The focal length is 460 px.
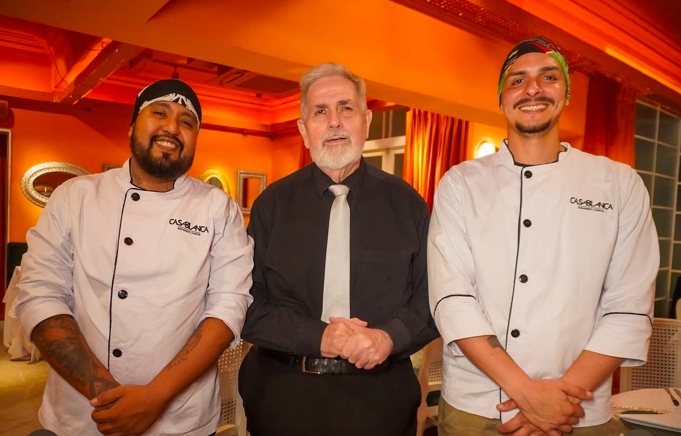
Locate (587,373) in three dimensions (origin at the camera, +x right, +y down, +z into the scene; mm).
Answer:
(675, 424, 1265)

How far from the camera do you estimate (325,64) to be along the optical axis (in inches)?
67.2

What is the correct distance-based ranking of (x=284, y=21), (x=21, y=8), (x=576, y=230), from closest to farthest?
(x=576, y=230) < (x=21, y=8) < (x=284, y=21)

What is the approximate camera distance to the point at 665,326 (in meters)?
2.52

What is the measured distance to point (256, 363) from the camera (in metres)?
1.62

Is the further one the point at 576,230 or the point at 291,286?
the point at 291,286

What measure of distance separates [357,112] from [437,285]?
28.4 inches

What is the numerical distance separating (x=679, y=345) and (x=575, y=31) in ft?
8.57

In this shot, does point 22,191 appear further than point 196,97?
Yes

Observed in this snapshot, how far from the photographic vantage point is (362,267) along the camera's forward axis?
158 centimetres

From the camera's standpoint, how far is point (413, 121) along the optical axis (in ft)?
21.1

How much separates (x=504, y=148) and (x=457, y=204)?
249mm

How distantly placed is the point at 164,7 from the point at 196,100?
1933mm

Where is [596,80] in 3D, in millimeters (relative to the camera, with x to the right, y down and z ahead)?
(3090, -1665, 5590)

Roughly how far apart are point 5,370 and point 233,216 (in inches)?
177

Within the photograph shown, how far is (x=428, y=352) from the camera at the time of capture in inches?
106

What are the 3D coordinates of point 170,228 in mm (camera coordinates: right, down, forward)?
(-530, 31, 1445)

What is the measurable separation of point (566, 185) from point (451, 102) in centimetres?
343

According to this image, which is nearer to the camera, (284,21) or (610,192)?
(610,192)

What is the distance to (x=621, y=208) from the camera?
4.45ft

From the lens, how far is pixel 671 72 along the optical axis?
16.9 feet

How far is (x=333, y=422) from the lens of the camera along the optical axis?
58.4 inches

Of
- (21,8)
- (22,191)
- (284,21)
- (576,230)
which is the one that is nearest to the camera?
(576,230)
